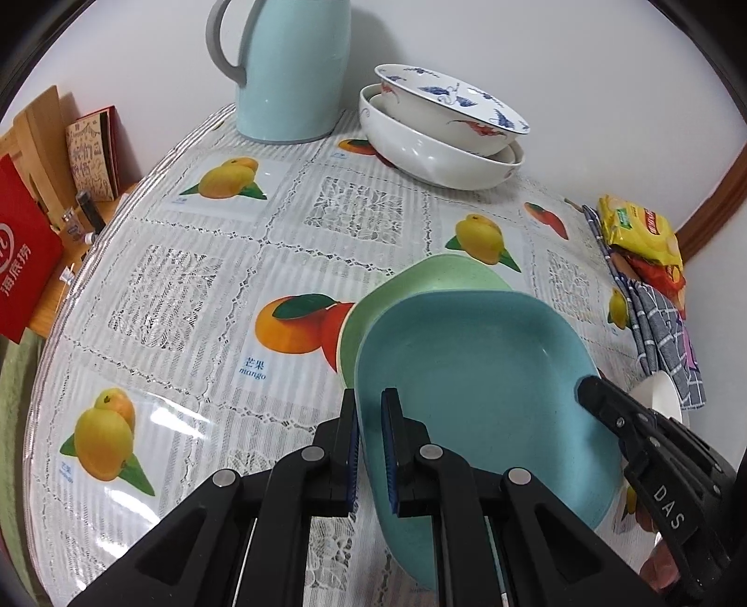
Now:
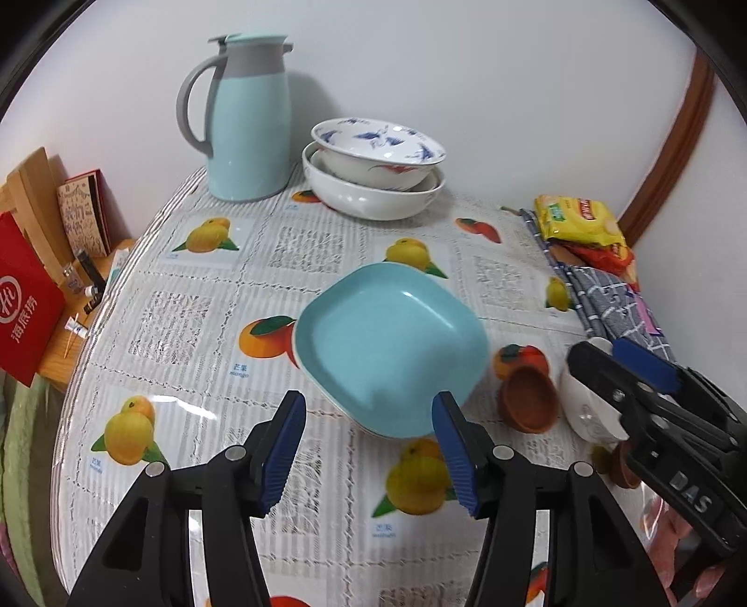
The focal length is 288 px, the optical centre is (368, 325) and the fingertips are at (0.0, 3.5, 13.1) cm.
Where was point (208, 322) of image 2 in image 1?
[215, 293]
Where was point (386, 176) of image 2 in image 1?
[465, 136]
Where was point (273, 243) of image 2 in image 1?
[312, 196]
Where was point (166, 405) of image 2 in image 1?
[151, 406]
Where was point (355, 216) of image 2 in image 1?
[417, 178]
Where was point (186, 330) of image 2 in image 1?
[183, 302]
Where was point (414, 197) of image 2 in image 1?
[495, 167]
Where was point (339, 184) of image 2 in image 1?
[408, 133]
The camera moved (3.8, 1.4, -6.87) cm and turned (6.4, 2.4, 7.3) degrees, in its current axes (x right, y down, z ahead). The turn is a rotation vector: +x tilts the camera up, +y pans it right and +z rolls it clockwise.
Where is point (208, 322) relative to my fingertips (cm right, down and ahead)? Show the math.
In image 1: (215, 293)
Lens distortion: large, but it has little effect on this depth
Without the rotation = (215, 293) rotated by (-6.4, -2.4, -7.3) degrees = (199, 346)
Disparity in y = 346 - 322 = 24 px
Pixels from centre = 346 - 325 = 21 px
Depth = (focal length * move down - pixels from centre * move ahead) / disparity = (288 * 1.4 - 21 * (-6.87)) / 24 = (403.2 - (-144.27)) / 24 = 547.47 / 24 = 22.8 cm
Right of the camera ~ -14.3 cm
Down from the camera ~ -0.2 cm
Offset = (right, down, depth) - fingertips = (-14.3, -0.2, 22.8) - (0.0, 3.5, 13.1) = (-14.3, -3.7, 9.7) cm
Between the fingers? no
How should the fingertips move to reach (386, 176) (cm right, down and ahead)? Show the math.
In image 1: (465, 136)
Lens distortion: too large to triangulate
Estimated depth ~ 29.6 cm
Right of the camera ~ 2.1 cm
Down from the camera ~ -17.0 cm
Offset = (right, down, depth) - fingertips = (2.1, -17.0, 29.6) - (0.0, 3.5, 13.1) = (2.1, -20.5, 16.5) cm
Between the fingers? no
